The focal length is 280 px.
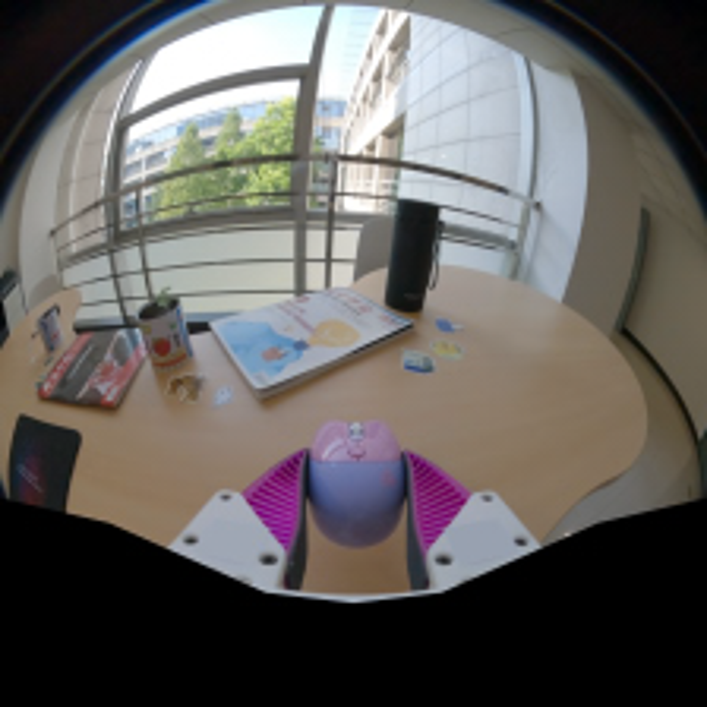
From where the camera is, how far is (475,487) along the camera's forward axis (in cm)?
22.9

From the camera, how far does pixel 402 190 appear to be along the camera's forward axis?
140.5 centimetres

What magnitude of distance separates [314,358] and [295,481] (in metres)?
0.257

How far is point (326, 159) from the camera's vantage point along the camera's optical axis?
122.0 cm

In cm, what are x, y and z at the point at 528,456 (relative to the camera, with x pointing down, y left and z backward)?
(12.1, -20.4, -25.7)

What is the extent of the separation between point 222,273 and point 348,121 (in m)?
1.252

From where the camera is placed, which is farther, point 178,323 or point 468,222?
point 468,222

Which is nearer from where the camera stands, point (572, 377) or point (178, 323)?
point (178, 323)

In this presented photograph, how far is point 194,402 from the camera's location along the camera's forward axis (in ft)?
0.947

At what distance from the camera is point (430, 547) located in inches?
2.77

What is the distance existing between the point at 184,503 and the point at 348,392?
0.738ft

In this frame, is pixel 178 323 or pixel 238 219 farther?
pixel 238 219

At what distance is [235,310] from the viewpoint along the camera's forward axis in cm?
176.9

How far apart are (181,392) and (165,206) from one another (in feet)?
5.630

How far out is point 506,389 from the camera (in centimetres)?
35.6

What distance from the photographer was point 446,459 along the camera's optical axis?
0.259 m

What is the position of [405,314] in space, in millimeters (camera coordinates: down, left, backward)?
(-74, -99, -521)

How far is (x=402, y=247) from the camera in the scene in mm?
460

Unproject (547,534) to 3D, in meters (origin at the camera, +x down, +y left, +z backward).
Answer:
(0.182, -0.193, -0.170)

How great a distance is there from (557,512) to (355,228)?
5.322ft

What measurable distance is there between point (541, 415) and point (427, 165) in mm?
1498

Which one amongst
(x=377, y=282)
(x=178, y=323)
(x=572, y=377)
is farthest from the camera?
(x=377, y=282)

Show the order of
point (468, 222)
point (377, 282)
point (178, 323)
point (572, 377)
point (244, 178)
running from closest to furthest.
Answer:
1. point (178, 323)
2. point (572, 377)
3. point (377, 282)
4. point (244, 178)
5. point (468, 222)
